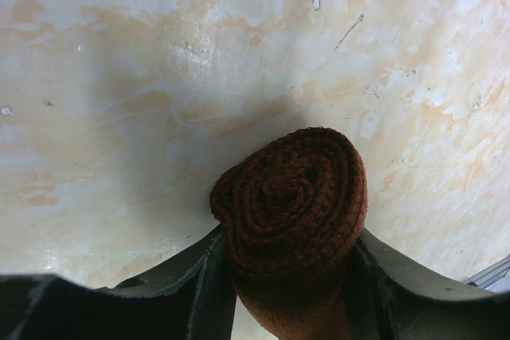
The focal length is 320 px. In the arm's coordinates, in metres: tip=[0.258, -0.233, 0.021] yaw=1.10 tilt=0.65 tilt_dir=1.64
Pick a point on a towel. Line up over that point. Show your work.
Towel: pixel (288, 197)
Spot straight below the gripper: (271, 204)
Offset right in the image: about -0.010 m (measured parallel to the ground, though from here the point appears right of the landing spot)
Offset up in the image: about 0.025 m
Image right, in the arm's axes = (cos(yaw), sin(yaw)) = (cos(1.10), sin(1.10)) = (0.454, 0.891)
Image up, in the arm's axes = (-sin(yaw), cos(yaw)) = (-0.891, 0.454)
Move = offset right * image right + offset up * image up = -0.010 * (0.454, 0.891) + 0.025 * (-0.891, 0.454) = (-0.027, 0.002) m
Target = tip + move = (0.258, -0.233) + (-0.027, 0.002) = (0.231, -0.231) m
Distance to move = sqrt((-0.027)^2 + 0.002^2) = 0.027 m
Lined up already (within 0.02 m)? 0.027 >= 0.02, so no
